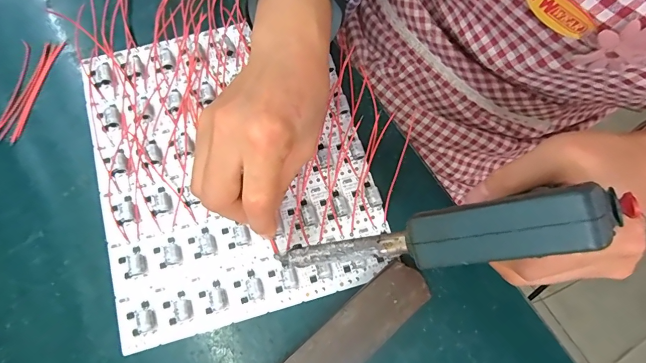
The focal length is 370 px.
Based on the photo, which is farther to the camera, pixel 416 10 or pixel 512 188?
pixel 416 10

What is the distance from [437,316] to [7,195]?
1.100 feet

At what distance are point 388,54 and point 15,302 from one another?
1.225 feet

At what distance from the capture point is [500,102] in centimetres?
34.5

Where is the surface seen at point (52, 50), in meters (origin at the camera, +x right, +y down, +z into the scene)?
(-0.234, -0.113, 0.315)

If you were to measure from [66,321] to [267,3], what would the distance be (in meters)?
0.264

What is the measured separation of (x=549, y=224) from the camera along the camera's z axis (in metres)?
0.159

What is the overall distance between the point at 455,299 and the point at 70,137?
0.324 metres

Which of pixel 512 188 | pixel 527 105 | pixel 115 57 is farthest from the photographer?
pixel 527 105

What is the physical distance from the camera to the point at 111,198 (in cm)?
27.6

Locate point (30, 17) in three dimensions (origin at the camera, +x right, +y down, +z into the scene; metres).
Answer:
(-0.261, -0.146, 0.326)

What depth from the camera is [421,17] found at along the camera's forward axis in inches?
13.00

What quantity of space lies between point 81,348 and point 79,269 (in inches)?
2.14

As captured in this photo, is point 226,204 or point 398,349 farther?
point 398,349

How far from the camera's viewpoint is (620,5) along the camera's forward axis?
187mm

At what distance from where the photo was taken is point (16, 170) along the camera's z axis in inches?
11.21

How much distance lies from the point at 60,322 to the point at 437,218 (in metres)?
0.265

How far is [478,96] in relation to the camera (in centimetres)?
34.9

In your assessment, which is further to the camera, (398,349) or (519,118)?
(519,118)

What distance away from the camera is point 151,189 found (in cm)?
27.9

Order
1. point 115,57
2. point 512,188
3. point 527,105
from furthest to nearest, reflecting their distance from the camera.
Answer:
1. point 527,105
2. point 115,57
3. point 512,188

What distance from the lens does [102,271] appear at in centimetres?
26.2

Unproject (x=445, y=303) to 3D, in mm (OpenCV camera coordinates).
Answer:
(87, 87, 263)
